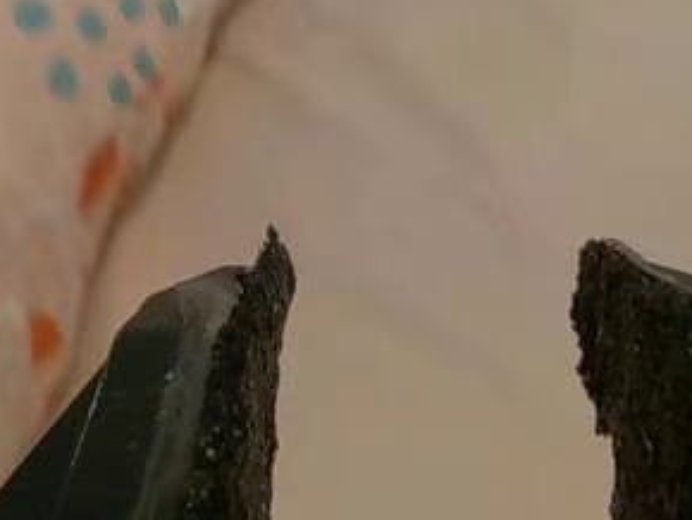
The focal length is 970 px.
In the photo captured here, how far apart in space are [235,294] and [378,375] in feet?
0.951

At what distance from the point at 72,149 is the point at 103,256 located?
3.73 inches

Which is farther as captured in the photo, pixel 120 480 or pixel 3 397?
pixel 3 397

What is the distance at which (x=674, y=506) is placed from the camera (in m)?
0.083

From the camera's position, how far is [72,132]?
0.345 meters

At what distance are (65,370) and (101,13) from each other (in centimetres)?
13.8

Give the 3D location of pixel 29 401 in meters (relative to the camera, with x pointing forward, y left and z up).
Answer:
(0.325, 0.106, -0.047)

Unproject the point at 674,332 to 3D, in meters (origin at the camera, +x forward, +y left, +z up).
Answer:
(0.085, -0.028, -0.006)

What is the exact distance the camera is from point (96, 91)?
0.359 metres

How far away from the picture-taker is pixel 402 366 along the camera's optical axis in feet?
1.234

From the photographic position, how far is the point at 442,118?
1.563 ft

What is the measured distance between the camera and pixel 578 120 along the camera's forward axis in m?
0.467

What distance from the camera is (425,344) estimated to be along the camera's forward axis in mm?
381

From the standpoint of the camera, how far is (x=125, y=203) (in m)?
0.453

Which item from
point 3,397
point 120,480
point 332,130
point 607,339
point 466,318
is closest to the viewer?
point 120,480

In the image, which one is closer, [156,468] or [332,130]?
[156,468]

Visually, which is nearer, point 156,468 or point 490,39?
point 156,468

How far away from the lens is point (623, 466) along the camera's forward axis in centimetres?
9.9

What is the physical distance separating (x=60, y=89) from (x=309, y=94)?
17.9 cm

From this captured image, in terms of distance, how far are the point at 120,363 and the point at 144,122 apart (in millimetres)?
331

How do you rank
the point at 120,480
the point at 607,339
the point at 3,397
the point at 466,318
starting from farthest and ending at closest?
the point at 466,318 > the point at 3,397 > the point at 607,339 > the point at 120,480

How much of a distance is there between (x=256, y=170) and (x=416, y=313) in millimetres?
117

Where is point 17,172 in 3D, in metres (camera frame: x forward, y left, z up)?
(0.317, 0.108, 0.029)
